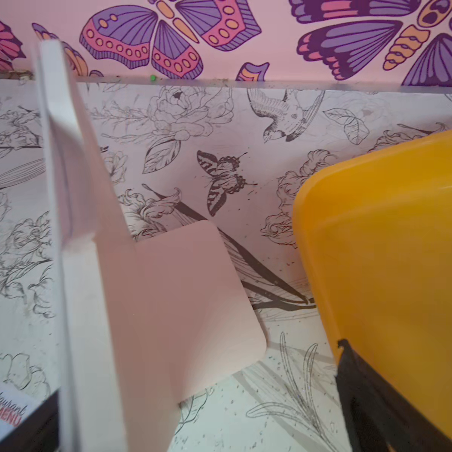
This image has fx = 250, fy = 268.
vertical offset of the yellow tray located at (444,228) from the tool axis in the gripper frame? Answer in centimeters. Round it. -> For the arm to point straight at the yellow tray located at (444,228), its up/down shift in the gripper's frame is 3 centimeters down.
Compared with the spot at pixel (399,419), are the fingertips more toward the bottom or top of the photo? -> The fingertips are nearer the top of the photo than the spot at pixel (399,419).
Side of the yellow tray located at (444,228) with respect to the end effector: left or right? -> Horizontally, the yellow tray located at (444,228) is offset from the gripper to the right.
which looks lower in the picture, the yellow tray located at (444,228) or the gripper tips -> The gripper tips are lower in the picture.
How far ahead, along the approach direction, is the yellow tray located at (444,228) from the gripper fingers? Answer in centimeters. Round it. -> The fingertips would come level with the yellow tray located at (444,228) after a forward move of 16 centimeters.
